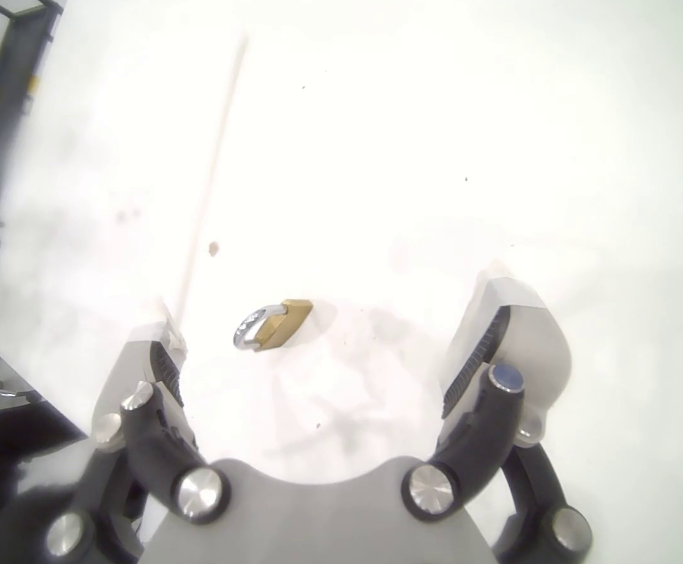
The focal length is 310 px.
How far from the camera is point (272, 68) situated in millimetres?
257

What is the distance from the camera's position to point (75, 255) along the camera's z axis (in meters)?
0.333

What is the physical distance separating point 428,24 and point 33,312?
534mm

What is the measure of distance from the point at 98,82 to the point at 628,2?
509 mm

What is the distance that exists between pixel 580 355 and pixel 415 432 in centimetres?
10.9

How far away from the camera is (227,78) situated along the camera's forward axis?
0.273m

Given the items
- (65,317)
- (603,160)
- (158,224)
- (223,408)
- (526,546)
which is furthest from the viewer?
(65,317)

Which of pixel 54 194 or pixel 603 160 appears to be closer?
pixel 603 160

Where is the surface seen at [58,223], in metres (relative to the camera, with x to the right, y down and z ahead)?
(-0.353, -0.073, 0.350)

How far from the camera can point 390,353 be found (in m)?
0.211

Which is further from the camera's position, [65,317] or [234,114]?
[65,317]

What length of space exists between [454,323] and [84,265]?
39.1 cm

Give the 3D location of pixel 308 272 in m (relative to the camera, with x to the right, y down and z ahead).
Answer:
(-0.026, -0.007, 0.235)

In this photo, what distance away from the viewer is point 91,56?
354 millimetres

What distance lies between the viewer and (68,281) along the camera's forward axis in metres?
0.335

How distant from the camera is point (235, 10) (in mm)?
275

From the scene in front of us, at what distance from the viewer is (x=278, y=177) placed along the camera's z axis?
0.818ft

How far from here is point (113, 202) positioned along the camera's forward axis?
0.315 meters

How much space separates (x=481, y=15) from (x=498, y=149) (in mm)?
97

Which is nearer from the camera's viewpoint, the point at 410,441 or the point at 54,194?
the point at 410,441

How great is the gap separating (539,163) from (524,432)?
17.4 cm

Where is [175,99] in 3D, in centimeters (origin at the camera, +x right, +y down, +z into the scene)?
(-16.7, -18.3, 29.4)

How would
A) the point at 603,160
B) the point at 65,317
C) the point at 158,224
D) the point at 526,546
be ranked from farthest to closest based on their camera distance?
the point at 65,317
the point at 158,224
the point at 603,160
the point at 526,546
